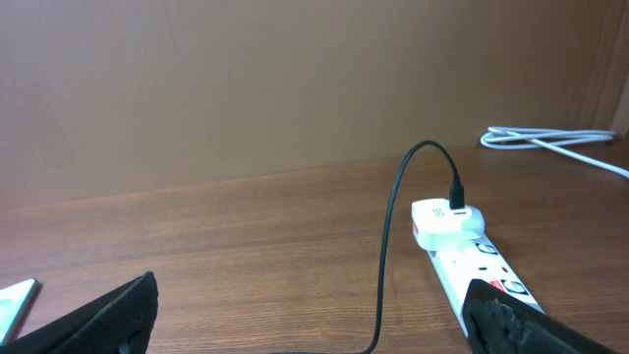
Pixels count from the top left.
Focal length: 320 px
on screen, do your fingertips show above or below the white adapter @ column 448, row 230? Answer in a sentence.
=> In the photo, the fingertips are below the white adapter @ column 448, row 230.
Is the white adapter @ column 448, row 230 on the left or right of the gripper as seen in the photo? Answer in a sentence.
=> From the hand's current position, the white adapter @ column 448, row 230 is to the right.
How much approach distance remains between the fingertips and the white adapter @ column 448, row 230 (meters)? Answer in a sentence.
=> The forward offset of the white adapter @ column 448, row 230 from the gripper's fingertips along the tool axis is 0.200 m.
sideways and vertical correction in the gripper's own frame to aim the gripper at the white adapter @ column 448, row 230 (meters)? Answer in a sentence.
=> To line the gripper up with the white adapter @ column 448, row 230 in its own frame, it should move 0.138 m to the right and 0.113 m down.
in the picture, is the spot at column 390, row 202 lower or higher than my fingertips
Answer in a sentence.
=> In the picture, the spot at column 390, row 202 appears higher than the fingertips.
